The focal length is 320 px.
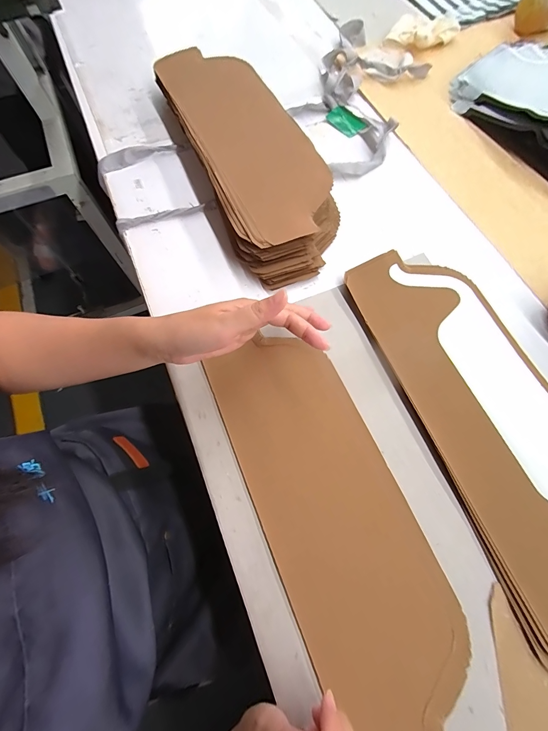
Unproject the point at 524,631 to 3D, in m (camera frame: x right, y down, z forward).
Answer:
(0.216, 0.228, 0.283)

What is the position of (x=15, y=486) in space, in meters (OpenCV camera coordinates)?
(-0.168, 0.078, 0.216)

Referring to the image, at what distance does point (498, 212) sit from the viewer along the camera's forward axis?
1.504ft

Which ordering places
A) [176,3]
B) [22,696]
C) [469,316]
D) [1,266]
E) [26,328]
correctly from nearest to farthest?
1. [22,696]
2. [26,328]
3. [469,316]
4. [176,3]
5. [1,266]

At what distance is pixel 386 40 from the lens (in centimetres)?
58.1

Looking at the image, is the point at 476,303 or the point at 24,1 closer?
the point at 476,303

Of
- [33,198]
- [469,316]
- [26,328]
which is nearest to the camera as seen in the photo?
[26,328]

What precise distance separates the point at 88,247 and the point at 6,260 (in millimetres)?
288

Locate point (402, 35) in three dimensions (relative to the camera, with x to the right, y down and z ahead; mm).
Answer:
(240, -617, 574)

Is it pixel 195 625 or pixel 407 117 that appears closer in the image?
pixel 195 625

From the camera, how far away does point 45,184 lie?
62.9 centimetres

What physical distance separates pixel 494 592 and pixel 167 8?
4.538 ft

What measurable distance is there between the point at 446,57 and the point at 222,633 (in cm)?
98.1

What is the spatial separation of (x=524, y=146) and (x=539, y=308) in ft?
0.90

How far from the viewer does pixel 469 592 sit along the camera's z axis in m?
0.29

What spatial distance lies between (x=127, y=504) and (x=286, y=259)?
350 mm

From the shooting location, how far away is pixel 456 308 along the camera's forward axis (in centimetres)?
36.8

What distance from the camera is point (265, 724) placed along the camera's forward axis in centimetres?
24.1

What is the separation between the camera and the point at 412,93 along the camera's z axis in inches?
21.55

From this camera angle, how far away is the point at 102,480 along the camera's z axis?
0.38 meters

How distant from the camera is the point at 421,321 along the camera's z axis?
0.37 meters

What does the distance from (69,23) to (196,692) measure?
4.092ft

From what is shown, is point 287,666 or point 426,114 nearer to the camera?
point 287,666
